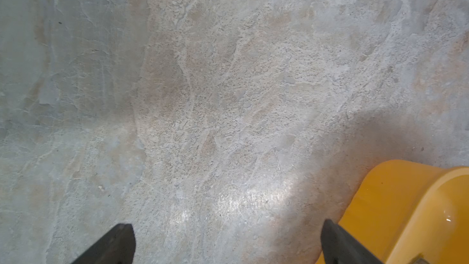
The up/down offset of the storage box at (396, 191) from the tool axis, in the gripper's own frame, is 2.2 inches down.
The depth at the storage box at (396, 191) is 7.2 inches.
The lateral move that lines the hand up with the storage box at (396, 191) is 5.5 inches right.
